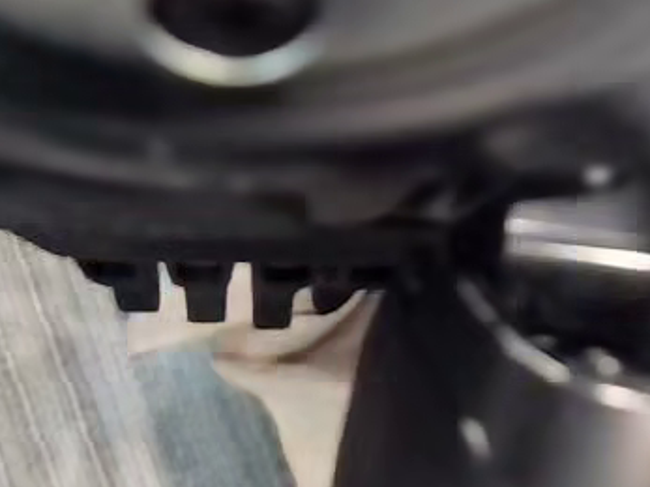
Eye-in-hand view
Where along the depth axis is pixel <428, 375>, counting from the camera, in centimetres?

About 5.3 cm.

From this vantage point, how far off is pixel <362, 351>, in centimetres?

About 6.5 cm.

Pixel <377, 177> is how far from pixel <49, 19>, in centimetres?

About 3.3 cm.

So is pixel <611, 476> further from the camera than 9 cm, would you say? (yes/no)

No.

